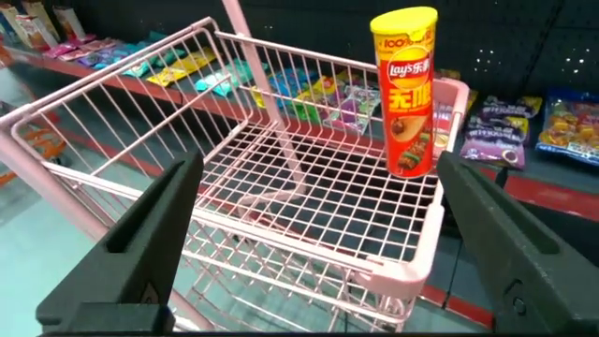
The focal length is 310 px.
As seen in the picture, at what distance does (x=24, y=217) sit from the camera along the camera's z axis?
4.750ft

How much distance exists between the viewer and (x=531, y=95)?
72.3 centimetres

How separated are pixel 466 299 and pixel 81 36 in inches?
73.31

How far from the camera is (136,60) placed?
0.47 metres

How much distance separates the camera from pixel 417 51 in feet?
1.07

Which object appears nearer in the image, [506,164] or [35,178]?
[35,178]

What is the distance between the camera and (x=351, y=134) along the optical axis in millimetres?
689

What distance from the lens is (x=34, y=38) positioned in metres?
1.43

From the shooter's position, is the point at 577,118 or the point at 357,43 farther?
the point at 357,43

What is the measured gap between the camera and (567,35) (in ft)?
2.06

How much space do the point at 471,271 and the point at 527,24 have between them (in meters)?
0.62

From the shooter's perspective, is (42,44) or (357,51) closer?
(357,51)

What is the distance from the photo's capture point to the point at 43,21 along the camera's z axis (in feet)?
4.59

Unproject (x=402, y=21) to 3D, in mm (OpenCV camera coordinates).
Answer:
(111, -161, 326)

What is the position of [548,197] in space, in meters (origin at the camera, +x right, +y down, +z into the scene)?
(0.447, 0.045, 0.545)

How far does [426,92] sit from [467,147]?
0.31m

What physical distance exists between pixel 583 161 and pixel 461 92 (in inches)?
14.05

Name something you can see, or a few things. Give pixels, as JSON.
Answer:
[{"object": "pink wire cart", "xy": [423, 244]}]
